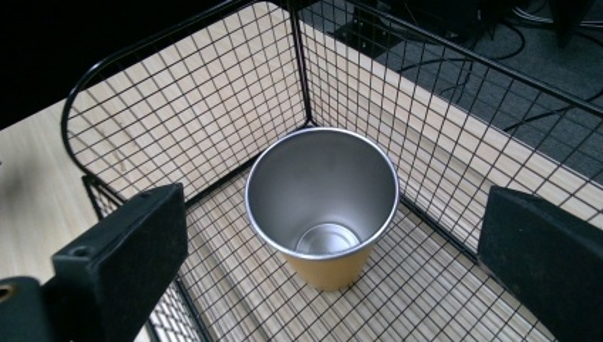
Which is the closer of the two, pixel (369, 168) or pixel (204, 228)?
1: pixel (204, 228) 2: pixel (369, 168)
2
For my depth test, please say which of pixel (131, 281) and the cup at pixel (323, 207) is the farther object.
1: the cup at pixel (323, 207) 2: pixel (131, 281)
1
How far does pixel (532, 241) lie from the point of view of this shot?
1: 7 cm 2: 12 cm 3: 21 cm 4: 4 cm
1
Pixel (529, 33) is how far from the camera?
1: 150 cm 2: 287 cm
1
